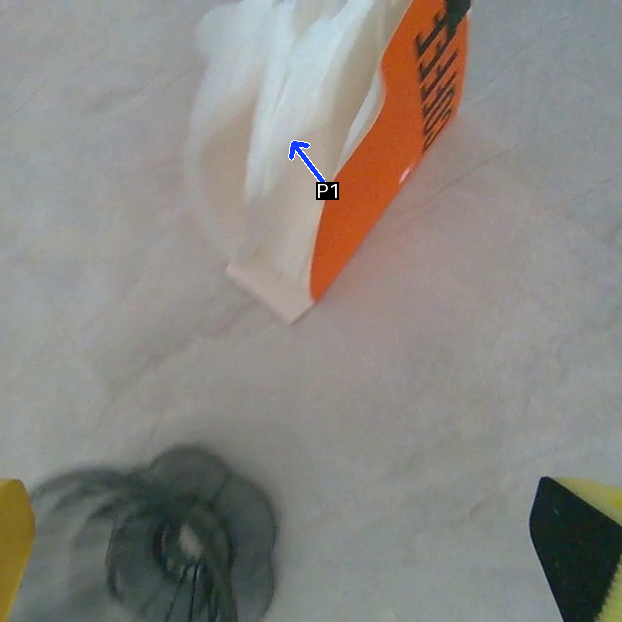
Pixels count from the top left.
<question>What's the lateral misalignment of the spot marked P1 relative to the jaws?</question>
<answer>Right by 0.004 meters</answer>
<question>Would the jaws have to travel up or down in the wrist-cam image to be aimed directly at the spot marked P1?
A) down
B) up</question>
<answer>B)</answer>
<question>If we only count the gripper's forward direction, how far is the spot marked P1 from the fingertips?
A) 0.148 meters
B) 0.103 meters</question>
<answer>B)</answer>
